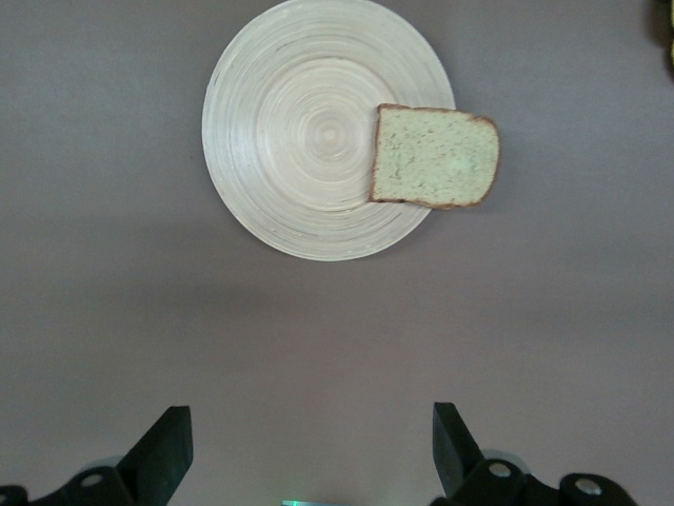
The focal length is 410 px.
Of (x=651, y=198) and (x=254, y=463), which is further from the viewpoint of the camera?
(x=254, y=463)

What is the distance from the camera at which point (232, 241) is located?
549 millimetres

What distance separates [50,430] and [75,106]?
48.5 centimetres

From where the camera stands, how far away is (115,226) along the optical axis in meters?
0.55

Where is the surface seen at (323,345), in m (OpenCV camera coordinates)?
(-0.023, 0.124, 0.578)

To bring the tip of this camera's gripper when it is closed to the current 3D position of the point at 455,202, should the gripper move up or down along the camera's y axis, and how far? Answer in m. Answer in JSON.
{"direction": "up", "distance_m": 0.125}

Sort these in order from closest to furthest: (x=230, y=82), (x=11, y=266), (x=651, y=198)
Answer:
(x=230, y=82), (x=651, y=198), (x=11, y=266)

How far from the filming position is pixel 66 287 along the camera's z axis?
1.868 ft

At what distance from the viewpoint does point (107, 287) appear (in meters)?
0.57

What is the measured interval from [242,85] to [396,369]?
0.42 metres

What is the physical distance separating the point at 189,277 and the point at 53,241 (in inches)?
7.55

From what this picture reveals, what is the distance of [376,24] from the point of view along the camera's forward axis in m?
0.46

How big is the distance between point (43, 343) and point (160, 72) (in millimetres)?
422

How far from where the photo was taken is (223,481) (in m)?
0.64

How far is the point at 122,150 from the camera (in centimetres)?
52.3

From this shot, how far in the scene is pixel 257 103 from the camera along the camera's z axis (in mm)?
492

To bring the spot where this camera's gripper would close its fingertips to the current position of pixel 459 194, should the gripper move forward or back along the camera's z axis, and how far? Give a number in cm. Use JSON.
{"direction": "forward", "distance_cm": 30.2}

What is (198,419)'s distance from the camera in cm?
61.2

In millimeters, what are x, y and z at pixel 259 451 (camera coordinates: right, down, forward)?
(-124, 297, 622)

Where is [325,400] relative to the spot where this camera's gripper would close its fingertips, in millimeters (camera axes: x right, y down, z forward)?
(-11, 147, 433)

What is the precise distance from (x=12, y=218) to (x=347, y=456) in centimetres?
58.2

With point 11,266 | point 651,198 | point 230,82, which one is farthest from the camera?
point 11,266

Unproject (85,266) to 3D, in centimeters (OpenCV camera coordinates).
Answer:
(-35.3, 1.2, 56.1)

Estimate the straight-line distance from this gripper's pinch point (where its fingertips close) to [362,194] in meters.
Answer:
0.39

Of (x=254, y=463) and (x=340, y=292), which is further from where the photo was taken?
(x=254, y=463)

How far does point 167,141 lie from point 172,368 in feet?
1.05

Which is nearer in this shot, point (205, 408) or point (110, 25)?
point (110, 25)
